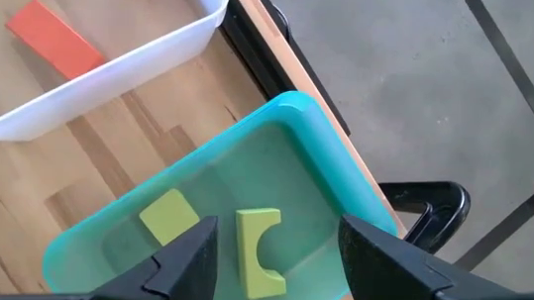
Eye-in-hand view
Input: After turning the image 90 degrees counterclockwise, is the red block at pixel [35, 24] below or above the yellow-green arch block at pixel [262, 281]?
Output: Below.
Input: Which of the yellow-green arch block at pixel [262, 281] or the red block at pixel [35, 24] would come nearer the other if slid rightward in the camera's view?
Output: The red block.
